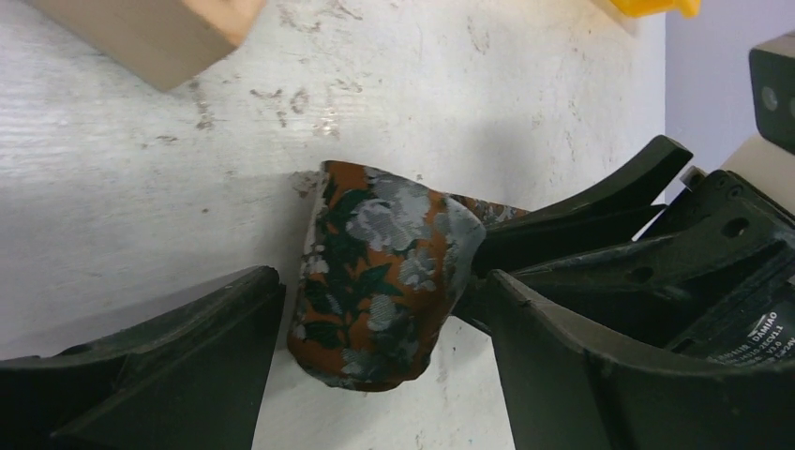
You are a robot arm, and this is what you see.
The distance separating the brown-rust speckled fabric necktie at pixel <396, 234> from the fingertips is 3.3 centimeters.
